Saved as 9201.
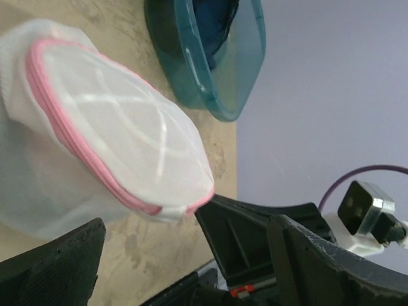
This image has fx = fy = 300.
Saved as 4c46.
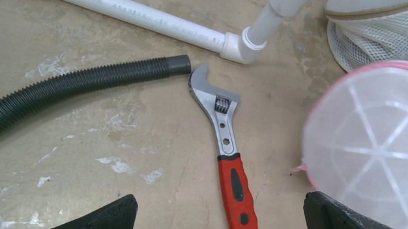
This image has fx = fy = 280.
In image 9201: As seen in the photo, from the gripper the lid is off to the left.
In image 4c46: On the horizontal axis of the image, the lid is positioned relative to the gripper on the right.
